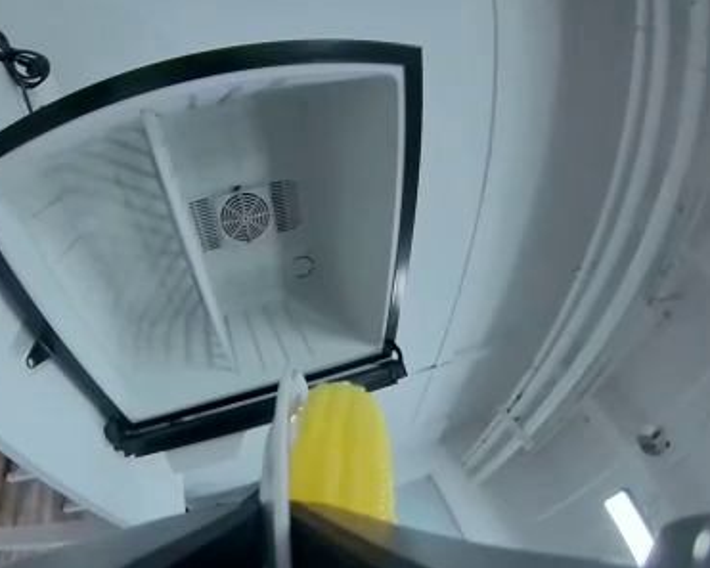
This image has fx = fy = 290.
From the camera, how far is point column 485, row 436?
About 7.4 feet.
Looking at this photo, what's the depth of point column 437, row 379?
About 6.6 feet.
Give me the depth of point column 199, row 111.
About 1.2 feet.
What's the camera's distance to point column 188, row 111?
About 1.2 feet.
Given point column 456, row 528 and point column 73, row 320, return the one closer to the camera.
Point column 73, row 320.
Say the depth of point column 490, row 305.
About 5.9 feet.
